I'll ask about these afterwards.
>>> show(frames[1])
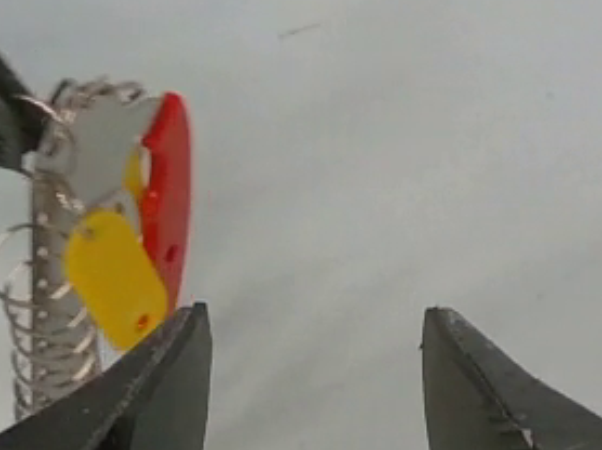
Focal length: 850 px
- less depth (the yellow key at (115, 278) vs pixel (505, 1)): yellow key at (115, 278)
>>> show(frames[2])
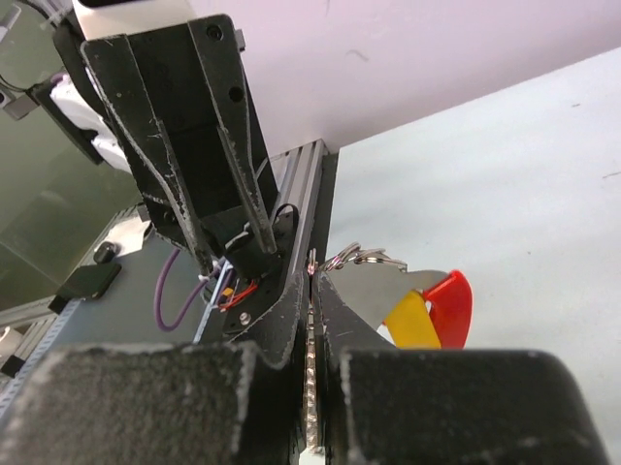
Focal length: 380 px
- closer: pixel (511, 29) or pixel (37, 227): pixel (511, 29)
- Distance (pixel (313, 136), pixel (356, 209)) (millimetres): 249
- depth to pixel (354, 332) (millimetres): 85
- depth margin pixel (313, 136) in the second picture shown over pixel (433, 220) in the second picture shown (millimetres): 273
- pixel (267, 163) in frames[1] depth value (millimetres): 428
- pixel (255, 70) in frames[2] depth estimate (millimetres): 637
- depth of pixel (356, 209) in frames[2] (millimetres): 516
